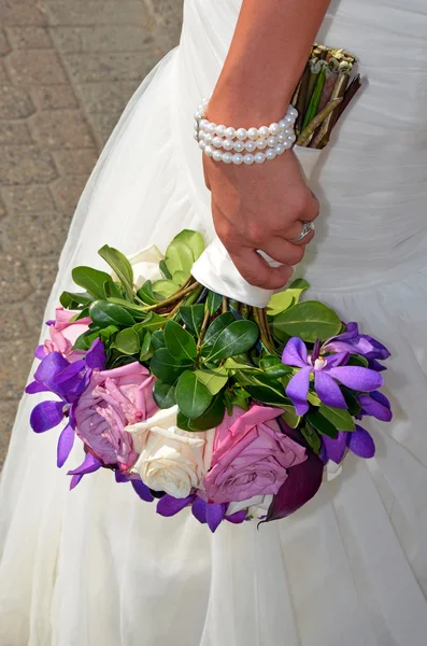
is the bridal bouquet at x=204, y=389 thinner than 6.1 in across No.
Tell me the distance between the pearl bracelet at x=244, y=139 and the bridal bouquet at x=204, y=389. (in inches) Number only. 6.6
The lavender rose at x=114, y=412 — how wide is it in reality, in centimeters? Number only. 6.9
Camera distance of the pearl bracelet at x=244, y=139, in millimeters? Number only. 867
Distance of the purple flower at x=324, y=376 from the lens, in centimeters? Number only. 89.4
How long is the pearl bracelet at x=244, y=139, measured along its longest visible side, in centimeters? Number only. 6.4
